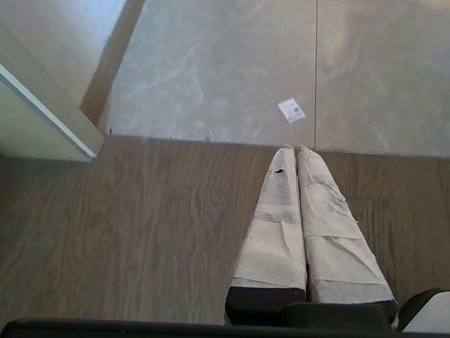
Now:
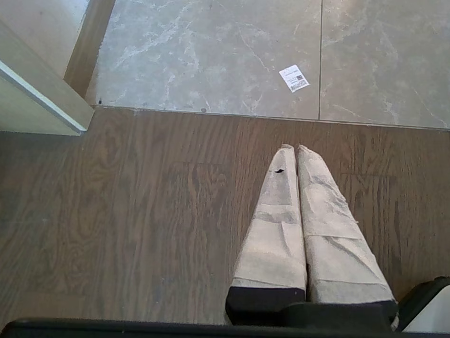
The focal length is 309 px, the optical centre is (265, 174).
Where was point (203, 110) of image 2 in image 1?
[206, 138]
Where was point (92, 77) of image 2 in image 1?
[104, 108]
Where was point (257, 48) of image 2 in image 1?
[258, 83]
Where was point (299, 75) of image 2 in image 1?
[296, 107]
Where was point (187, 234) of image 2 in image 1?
[188, 255]
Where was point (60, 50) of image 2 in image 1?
[78, 84]
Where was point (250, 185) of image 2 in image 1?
[250, 208]
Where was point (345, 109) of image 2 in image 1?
[339, 138]
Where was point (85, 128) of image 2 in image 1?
[95, 154]
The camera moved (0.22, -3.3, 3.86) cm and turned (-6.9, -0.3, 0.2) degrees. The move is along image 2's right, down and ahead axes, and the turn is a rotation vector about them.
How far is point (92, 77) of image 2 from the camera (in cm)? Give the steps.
Match in image 1: (104, 108)
Lens distortion: small
Without the rotation = (104, 108) rotated by (6.9, 0.3, -0.2) degrees = (100, 69)
Disparity in x = 100 - 92 = 8 px, too small to triangulate
Depth ≈ 80.6 cm
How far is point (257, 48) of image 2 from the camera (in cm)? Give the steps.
Match in image 1: (258, 83)
Lens distortion: small
Without the rotation = (258, 83) rotated by (6.9, 0.3, -0.2) degrees = (259, 41)
Disparity in y = 41 - 48 = -7 px, too small to triangulate
Depth ≈ 83.7 cm
